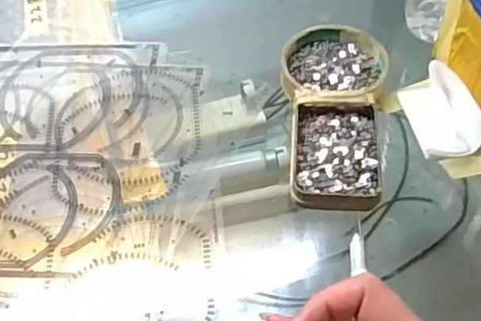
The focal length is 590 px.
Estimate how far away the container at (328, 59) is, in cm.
47.2
